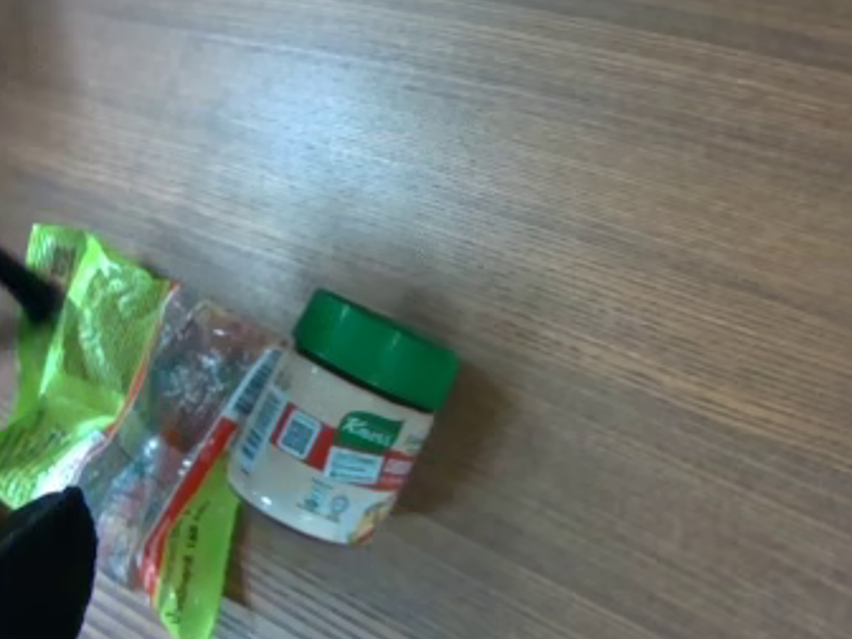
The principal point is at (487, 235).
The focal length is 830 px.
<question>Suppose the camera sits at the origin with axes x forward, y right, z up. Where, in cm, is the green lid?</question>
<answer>[30.3, -5.0, -3.8]</answer>
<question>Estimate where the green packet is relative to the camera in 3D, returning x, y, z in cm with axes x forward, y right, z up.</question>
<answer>[38.8, -18.4, -7.9]</answer>
